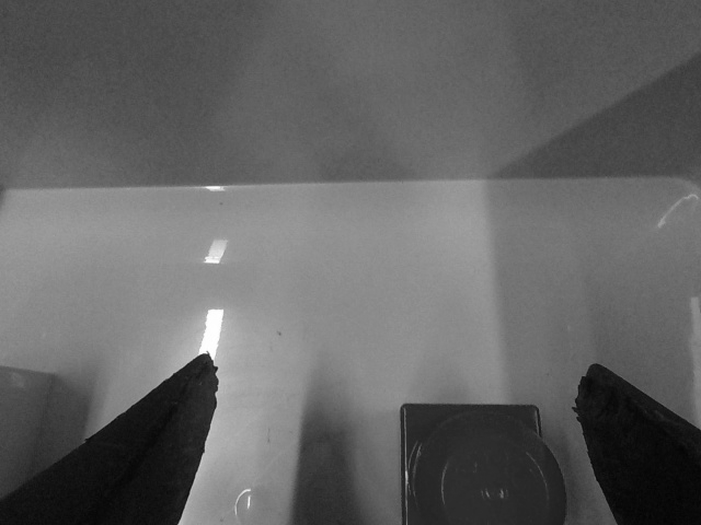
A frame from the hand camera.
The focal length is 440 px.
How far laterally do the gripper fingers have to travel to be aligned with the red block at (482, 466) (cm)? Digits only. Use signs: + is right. 1.4
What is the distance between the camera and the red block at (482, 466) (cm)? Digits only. 8.1
